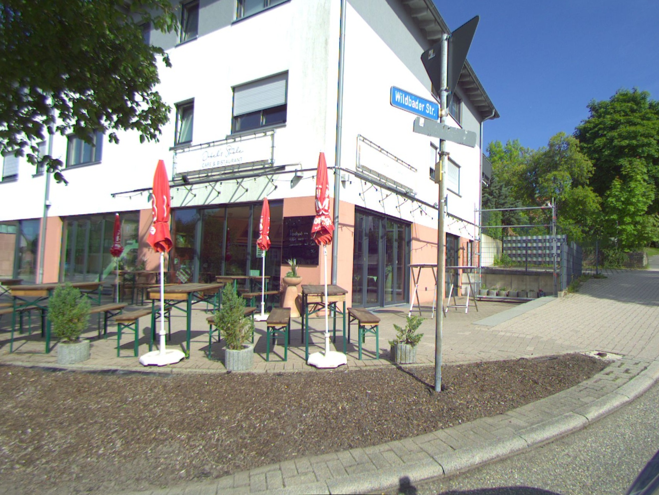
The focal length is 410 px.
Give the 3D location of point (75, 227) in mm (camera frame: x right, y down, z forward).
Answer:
(-8795, -665, 14592)

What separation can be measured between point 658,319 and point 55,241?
58.1 feet

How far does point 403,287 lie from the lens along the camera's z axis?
41.6 ft

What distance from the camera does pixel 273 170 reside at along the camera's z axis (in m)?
9.42

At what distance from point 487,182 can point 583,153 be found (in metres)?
7.55

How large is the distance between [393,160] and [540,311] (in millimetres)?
5323

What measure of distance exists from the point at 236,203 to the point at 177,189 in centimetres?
137

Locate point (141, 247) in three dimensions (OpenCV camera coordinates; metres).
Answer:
(-5.46, 0.00, 12.14)

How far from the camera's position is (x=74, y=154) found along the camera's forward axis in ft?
51.9

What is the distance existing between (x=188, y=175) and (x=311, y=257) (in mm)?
4683

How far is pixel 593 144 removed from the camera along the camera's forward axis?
26.8 metres

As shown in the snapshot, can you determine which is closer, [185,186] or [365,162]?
[365,162]

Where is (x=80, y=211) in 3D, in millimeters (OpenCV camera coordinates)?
(-8396, -1159, 14200)

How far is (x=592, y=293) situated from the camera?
10.9m

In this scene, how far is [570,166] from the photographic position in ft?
81.6

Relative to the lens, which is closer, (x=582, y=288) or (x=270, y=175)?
(x=270, y=175)

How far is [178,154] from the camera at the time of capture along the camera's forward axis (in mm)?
11313

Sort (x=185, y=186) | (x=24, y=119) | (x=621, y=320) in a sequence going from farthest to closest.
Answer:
1. (x=185, y=186)
2. (x=621, y=320)
3. (x=24, y=119)

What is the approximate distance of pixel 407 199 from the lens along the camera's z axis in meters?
12.2

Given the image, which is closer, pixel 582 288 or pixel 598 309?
pixel 598 309

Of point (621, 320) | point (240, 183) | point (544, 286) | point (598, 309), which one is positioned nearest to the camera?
point (621, 320)

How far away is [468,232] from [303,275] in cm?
1120

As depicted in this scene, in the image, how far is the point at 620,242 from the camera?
2022 cm
